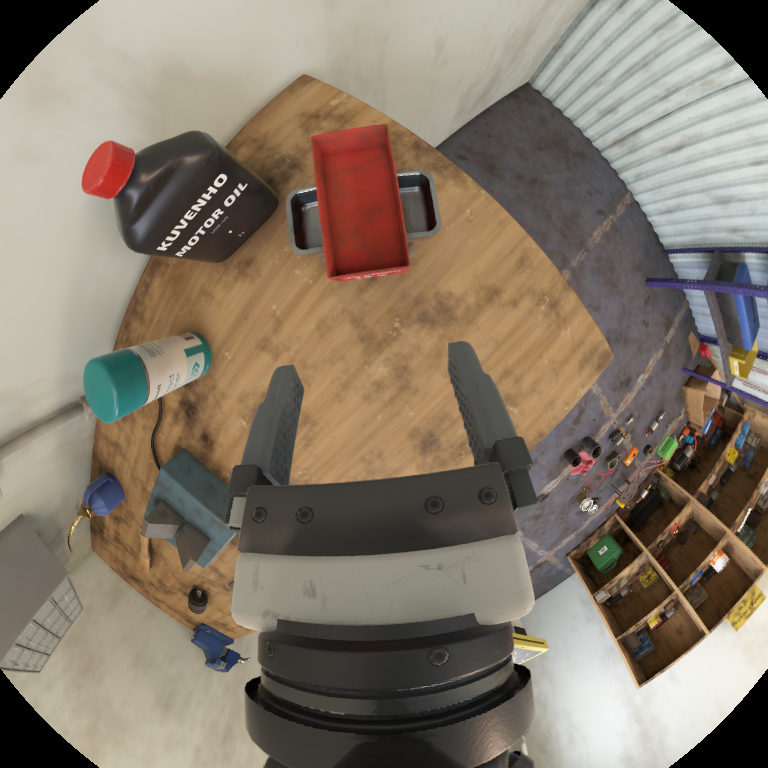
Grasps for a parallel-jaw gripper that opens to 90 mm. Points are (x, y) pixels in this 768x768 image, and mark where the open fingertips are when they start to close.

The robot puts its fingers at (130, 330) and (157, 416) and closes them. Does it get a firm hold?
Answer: No

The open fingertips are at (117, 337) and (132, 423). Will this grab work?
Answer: Yes

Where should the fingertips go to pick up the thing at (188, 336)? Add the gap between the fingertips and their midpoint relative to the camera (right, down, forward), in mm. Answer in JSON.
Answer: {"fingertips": [[109, 342], [134, 422]], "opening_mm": 84, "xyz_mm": [-261, -1, 200]}

